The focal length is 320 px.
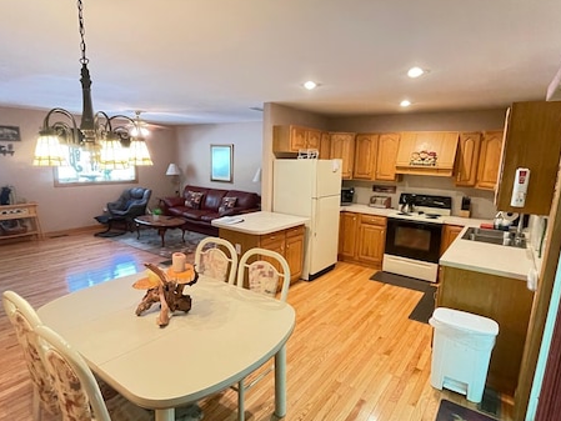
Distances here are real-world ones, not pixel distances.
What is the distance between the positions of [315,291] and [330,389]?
173cm

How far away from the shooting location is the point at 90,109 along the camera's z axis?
1.60 meters

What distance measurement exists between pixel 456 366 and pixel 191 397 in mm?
1962

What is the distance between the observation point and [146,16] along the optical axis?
5.93ft

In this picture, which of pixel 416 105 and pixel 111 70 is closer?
pixel 111 70

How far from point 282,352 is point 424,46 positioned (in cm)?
217

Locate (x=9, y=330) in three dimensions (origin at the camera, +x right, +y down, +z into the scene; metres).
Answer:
(-2.60, 1.16, 3.00)

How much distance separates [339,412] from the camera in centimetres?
211

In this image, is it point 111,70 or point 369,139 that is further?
point 369,139

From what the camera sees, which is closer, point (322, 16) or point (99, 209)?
point (322, 16)

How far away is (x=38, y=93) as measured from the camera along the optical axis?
4242mm

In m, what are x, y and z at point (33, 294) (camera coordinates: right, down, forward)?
(-2.97, 1.01, 3.78)

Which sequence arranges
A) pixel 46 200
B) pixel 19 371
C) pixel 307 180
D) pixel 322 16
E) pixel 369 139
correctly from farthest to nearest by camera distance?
1. pixel 46 200
2. pixel 369 139
3. pixel 307 180
4. pixel 19 371
5. pixel 322 16

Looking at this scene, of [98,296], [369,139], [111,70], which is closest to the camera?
[98,296]

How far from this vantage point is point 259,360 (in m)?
1.48

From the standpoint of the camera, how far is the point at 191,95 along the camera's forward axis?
161 inches

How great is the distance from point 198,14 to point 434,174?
12.9 feet

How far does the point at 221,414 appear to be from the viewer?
2106 millimetres

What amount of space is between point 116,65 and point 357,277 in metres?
3.78

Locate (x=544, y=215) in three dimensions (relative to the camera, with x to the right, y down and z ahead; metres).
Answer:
(1.77, 0.04, 2.15)

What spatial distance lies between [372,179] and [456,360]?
334cm

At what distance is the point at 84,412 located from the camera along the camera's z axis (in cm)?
119

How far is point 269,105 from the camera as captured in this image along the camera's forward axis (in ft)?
14.3
